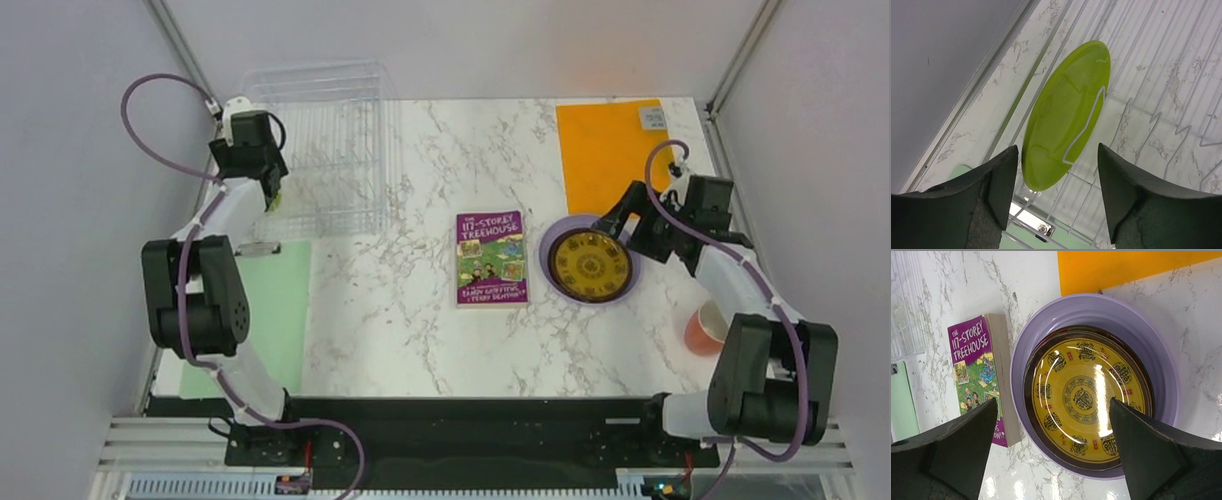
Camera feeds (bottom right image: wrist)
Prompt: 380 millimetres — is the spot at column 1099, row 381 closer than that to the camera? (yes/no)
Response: yes

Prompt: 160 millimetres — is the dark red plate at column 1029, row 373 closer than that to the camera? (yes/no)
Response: no

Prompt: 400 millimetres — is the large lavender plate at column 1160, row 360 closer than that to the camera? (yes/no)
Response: yes

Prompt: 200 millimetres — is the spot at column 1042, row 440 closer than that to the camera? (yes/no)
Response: no

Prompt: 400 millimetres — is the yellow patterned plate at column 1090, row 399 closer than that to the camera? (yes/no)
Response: yes

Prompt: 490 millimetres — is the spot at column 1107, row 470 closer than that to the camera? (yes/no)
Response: yes

